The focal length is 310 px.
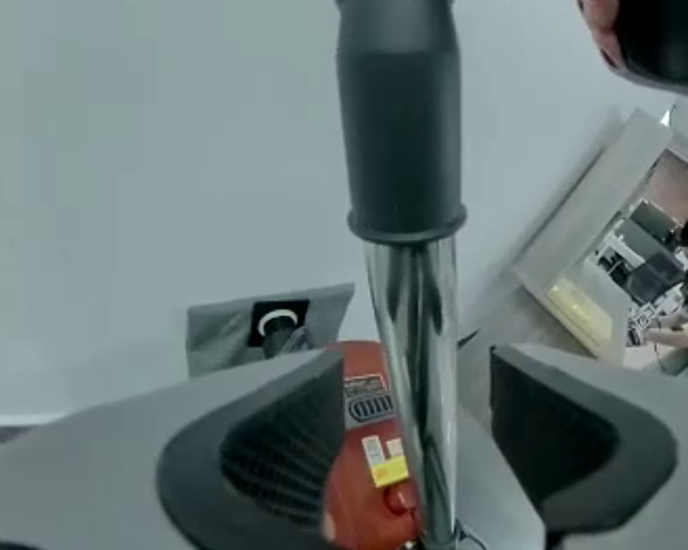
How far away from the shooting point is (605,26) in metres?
0.067

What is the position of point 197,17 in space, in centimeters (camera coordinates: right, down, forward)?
(-11.8, -17.5, 18.1)

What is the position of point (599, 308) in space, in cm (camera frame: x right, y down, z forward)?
(80.8, 15.0, 82.6)

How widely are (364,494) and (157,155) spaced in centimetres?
40.2

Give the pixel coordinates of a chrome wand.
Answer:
[425, 358]

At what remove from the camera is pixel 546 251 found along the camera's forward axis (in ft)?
2.795

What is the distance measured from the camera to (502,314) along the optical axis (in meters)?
1.003

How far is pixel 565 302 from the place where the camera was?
2.639 feet

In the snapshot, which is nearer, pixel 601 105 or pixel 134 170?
pixel 134 170

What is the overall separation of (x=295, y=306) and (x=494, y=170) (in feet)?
1.408

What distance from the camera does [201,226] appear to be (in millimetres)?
335

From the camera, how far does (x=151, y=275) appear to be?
1.150 feet

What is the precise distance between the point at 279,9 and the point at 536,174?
0.665m

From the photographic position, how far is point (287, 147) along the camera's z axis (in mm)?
306

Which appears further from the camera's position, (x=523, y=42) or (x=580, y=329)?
(x=580, y=329)

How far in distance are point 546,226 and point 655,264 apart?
328.8cm

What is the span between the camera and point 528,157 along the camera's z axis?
1.797 feet

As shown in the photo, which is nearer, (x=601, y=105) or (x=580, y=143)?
(x=601, y=105)
